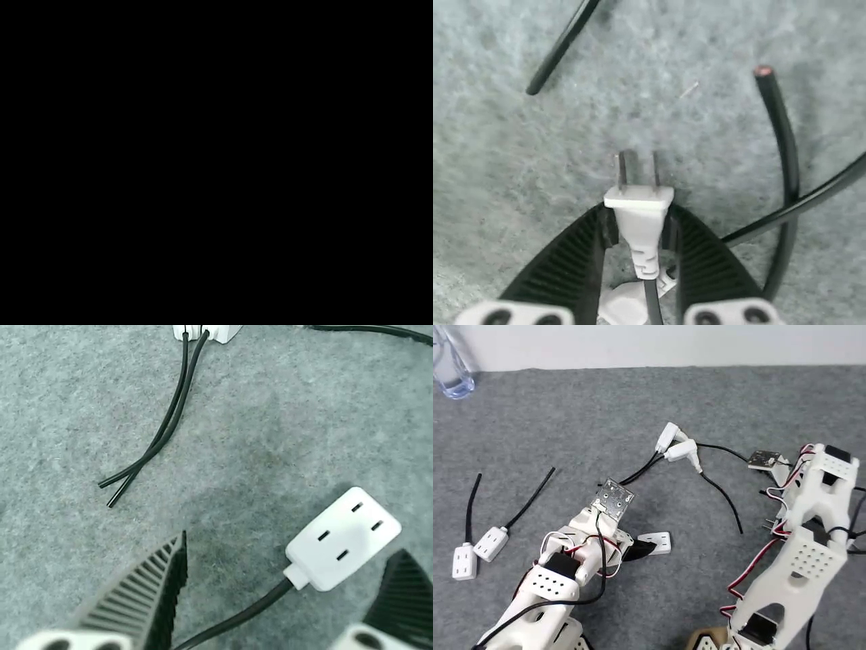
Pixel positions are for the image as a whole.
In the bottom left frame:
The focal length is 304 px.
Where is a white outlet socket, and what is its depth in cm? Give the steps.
Location: (343, 537)
Edge pixels: (301, 573), (380, 506)
Apparent size = √((380 − 301)² + (573 − 506)²) = 104 px
True size ≈ 5.0 cm
Depth = focal length × true size ÷ apparent size = 304 × 5.0 ÷ 104 = 14.6 cm
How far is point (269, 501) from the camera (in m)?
0.179
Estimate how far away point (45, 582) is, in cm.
18.1
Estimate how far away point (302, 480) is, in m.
0.180
